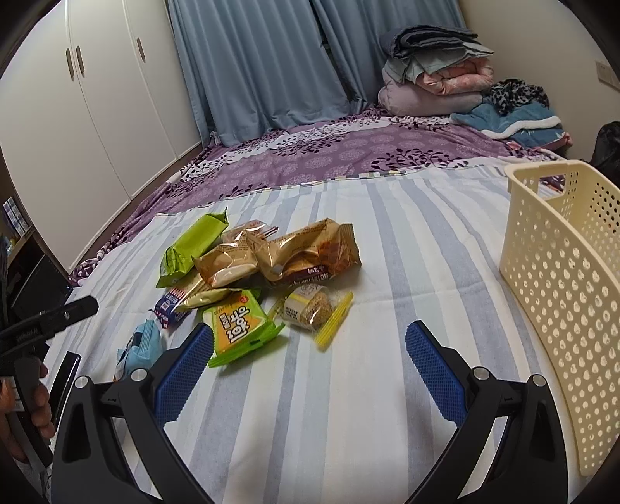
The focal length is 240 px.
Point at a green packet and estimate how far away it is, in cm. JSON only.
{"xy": [177, 261], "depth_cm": 26.8}
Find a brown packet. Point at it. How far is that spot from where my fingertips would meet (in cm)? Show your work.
Where the fingertips would meet: at (311, 321), depth ≈ 12.9 cm
Brown packet: at (317, 252), depth ≈ 21.1 cm
Forward = object depth − fingertip depth = 21.1 − 12.9 = 8.2 cm
Right of the fingertips ≈ 0.6 cm
Down from the fingertips ≈ -3.9 cm
Total distance = √(forward² + right² + down²) = √(8.2² + 0.6² + (-3.9)²) = 9.1 cm
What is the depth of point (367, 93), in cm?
118.6
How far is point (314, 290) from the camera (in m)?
0.210
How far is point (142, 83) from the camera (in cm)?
76.3
